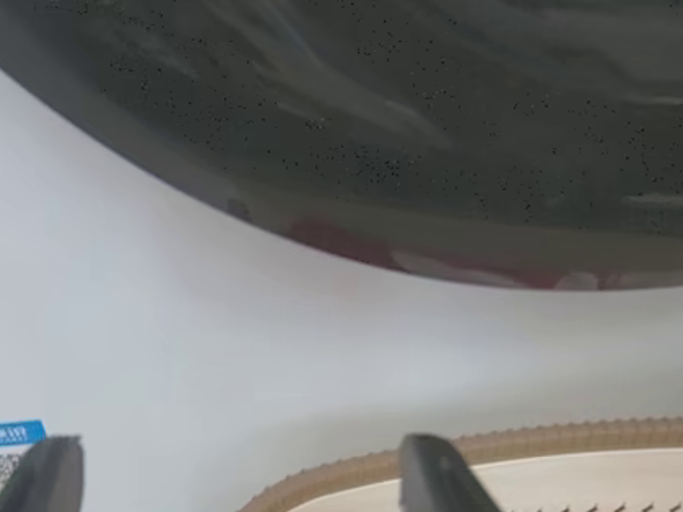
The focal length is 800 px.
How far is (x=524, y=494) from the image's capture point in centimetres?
35.2

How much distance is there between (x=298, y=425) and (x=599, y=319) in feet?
0.449

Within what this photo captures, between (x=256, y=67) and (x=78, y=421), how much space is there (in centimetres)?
19.8

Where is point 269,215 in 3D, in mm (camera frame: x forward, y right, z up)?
(222, -21, 11)

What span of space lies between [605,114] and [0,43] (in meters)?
0.156

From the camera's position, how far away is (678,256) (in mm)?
263

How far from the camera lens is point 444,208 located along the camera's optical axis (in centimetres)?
23.2

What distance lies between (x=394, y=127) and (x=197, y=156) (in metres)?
0.052

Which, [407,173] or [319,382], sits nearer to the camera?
[407,173]

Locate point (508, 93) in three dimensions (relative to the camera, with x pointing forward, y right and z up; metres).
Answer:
(0.220, 0.042, 0.042)

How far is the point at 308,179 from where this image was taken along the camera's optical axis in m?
0.215

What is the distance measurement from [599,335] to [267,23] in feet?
0.725

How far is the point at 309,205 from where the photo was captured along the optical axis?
22.1 cm

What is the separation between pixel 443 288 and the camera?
12.09 inches

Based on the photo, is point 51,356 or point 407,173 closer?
point 407,173

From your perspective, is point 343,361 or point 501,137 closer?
point 501,137

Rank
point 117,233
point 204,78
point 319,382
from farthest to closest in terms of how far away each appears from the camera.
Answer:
1. point 319,382
2. point 117,233
3. point 204,78

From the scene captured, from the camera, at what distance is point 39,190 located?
240 millimetres

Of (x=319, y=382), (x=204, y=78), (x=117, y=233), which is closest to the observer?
(x=204, y=78)

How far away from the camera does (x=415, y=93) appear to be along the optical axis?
0.212m

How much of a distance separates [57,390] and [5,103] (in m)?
0.140

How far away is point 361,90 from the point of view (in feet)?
0.678

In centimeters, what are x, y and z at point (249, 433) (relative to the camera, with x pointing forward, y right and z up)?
(35.9, -4.3, -8.2)
